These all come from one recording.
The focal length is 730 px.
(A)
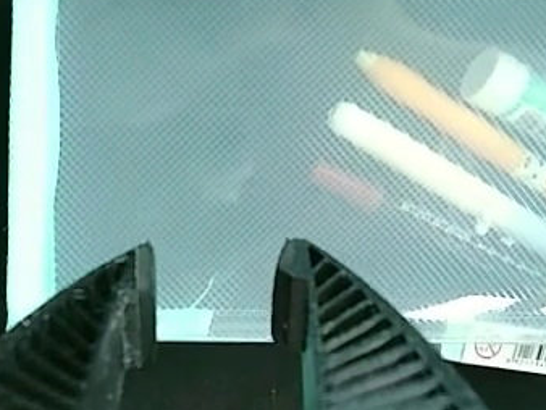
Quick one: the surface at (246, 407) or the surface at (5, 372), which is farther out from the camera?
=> the surface at (246, 407)
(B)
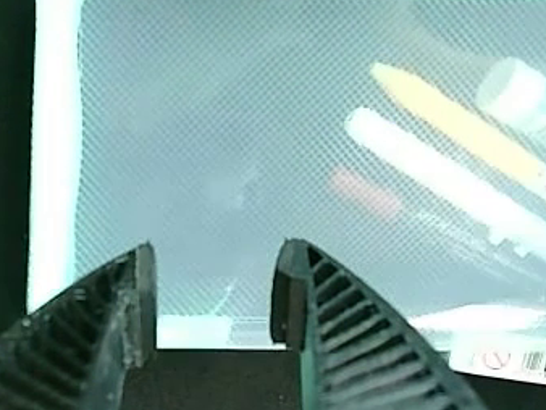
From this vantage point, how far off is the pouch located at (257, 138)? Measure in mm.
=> 231 mm
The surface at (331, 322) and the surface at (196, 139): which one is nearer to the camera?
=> the surface at (331, 322)
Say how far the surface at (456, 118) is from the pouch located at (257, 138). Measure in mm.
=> 62 mm
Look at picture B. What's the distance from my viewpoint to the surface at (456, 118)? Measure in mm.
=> 228 mm
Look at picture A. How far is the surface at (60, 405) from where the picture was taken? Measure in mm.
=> 96 mm
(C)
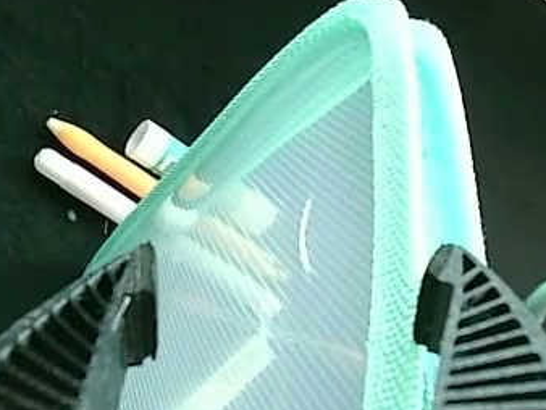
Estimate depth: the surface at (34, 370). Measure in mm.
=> 102 mm
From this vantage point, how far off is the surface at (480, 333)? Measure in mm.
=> 109 mm
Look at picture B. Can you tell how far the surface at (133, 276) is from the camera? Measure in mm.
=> 129 mm
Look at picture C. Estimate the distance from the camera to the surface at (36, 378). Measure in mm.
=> 100 mm
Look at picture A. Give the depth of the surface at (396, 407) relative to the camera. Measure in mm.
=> 95 mm
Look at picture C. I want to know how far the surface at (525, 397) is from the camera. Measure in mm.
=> 95 mm
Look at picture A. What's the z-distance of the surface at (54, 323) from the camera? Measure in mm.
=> 112 mm
